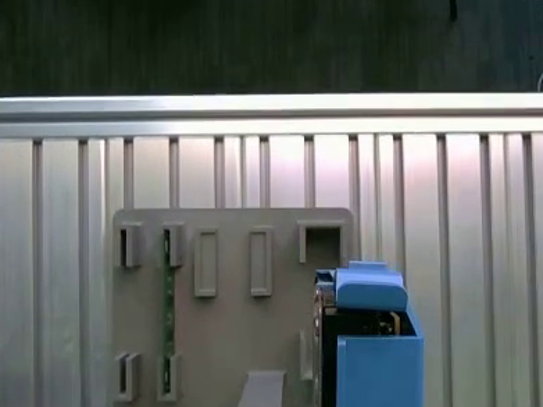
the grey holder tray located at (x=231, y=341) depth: 47.3 centimetres.
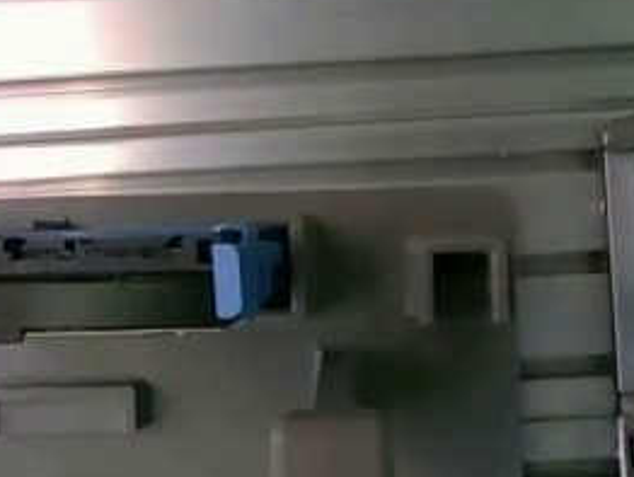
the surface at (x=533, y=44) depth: 37.0 centimetres.
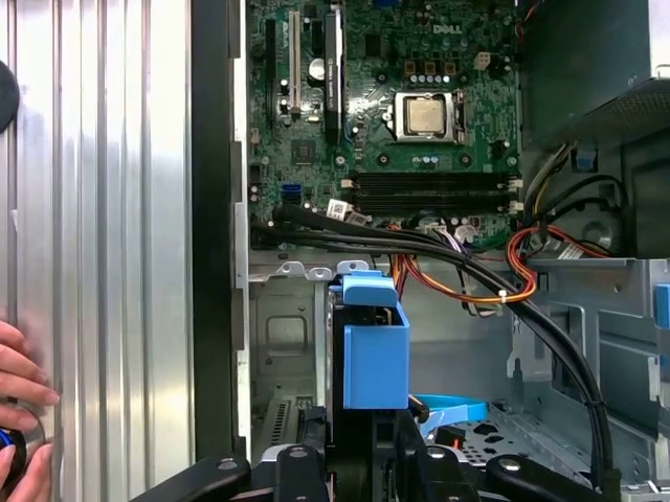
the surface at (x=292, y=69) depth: 35.9 centimetres.
